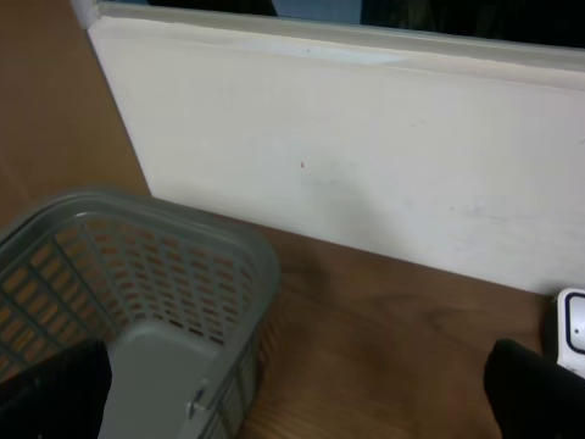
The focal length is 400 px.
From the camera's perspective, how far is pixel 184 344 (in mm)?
600

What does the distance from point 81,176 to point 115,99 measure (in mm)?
150

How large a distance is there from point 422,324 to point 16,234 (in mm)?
570

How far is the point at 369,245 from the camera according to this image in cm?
73.4

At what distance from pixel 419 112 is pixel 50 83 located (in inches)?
20.57

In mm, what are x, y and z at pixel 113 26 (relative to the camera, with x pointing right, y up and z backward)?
(-272, 294, -599)

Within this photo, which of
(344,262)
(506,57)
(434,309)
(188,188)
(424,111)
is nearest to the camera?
(506,57)

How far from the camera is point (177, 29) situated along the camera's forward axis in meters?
0.567

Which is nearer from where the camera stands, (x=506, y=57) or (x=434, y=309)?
(x=506, y=57)

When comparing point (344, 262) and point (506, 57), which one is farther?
point (344, 262)

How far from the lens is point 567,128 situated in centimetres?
46.7

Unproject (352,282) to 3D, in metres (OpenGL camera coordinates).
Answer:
(0.106, -0.111, -0.697)

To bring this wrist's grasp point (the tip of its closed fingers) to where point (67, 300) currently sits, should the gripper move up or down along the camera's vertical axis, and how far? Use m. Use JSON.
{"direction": "down", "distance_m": 0.069}

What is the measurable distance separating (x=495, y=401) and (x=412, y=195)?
0.552 m

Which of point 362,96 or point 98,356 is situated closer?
point 98,356

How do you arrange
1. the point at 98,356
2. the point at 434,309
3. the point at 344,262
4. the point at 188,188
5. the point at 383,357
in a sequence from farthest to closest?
the point at 188,188, the point at 344,262, the point at 434,309, the point at 383,357, the point at 98,356

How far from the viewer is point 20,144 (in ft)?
1.789

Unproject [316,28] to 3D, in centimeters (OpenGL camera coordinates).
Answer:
(3.2, 25.4, -52.4)

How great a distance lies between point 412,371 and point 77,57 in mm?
690

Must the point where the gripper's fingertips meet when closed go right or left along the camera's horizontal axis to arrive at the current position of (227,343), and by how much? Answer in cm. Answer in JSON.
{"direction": "left", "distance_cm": 5.3}

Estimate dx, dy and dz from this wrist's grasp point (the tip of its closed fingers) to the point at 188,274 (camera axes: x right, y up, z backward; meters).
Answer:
(-0.127, -0.034, -0.390)

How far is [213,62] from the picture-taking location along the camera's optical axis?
578 millimetres

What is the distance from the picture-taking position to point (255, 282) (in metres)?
0.369

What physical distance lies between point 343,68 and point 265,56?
0.111m

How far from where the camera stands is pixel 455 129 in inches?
20.45

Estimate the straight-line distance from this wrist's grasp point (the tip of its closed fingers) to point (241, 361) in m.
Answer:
0.258

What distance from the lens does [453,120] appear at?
20.11 inches
